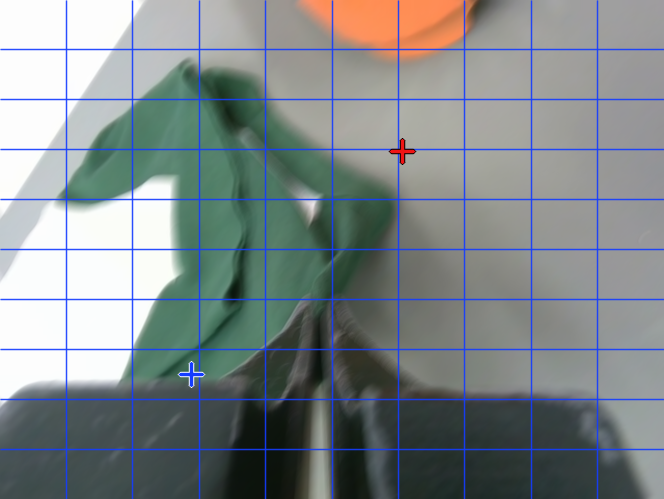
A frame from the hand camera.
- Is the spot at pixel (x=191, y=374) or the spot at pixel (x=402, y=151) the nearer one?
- That's the spot at pixel (x=402, y=151).
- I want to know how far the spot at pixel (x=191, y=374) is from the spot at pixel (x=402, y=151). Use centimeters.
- Roughly 20.0 cm in a straight line.
